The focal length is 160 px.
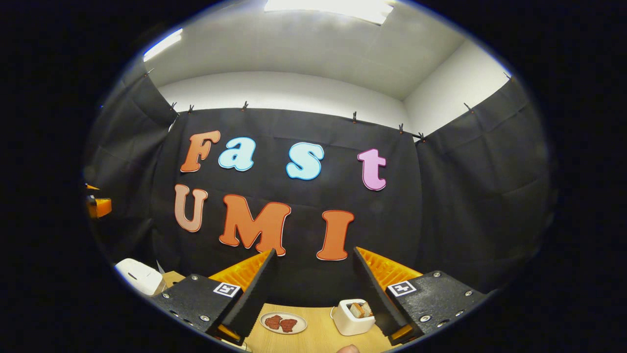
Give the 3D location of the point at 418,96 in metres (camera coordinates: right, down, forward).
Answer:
(2.143, -1.951, 2.252)

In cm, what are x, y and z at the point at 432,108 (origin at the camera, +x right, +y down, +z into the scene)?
(209.3, -145.0, 189.2)

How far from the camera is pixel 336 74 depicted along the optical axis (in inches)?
99.82

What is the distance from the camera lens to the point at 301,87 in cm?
230.9

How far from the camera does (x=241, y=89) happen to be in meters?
1.901

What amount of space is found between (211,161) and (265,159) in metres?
0.351

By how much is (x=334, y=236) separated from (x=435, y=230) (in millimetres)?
620

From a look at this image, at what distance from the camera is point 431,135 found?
3.029 ft

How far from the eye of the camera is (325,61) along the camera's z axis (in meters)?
2.189

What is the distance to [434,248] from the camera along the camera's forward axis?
614 millimetres

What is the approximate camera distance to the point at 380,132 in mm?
1022

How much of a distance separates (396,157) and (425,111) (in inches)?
90.47

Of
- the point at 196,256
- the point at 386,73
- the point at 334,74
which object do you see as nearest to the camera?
the point at 196,256

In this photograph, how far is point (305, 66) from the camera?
7.757 feet

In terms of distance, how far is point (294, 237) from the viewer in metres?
0.684

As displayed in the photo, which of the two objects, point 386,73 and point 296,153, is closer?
point 296,153

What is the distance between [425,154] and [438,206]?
0.474 m

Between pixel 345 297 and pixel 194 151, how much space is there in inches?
53.46

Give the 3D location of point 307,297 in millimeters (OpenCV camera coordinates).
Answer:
(-33, 674, 582)

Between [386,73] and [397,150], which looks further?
[386,73]

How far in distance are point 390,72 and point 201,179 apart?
3.501 m

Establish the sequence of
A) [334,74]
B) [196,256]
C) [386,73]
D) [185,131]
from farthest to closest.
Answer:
[334,74]
[386,73]
[185,131]
[196,256]

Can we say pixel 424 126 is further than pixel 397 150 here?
Yes
